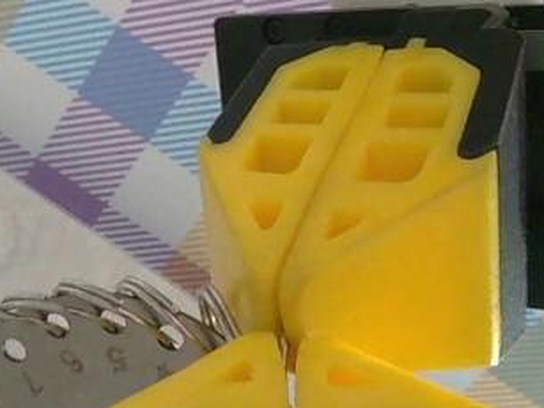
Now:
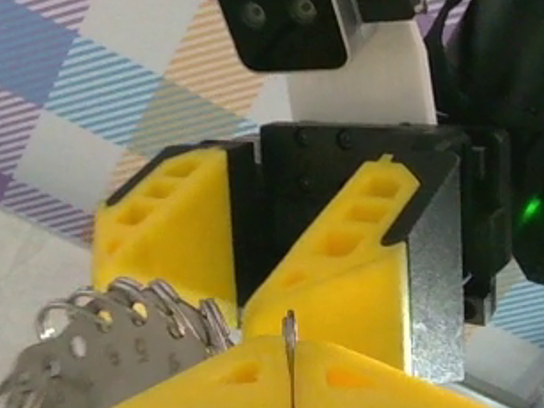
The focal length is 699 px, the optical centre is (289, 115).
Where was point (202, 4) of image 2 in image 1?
hidden
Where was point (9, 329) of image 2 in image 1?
hidden
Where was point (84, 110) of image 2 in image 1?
[186, 150]
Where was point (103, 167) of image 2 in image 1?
[195, 206]
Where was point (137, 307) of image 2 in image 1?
moved
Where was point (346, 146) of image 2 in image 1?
moved
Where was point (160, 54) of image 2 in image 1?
hidden
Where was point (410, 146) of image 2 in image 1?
moved
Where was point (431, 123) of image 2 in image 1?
moved
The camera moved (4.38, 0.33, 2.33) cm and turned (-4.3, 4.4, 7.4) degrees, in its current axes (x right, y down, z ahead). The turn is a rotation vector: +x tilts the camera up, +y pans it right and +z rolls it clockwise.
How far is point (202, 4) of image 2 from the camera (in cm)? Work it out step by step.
In image 1: hidden, so can't triangulate
Depth ≈ 63.4 cm
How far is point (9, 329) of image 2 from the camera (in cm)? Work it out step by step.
In image 1: hidden, so can't triangulate
Depth ≈ 53.7 cm
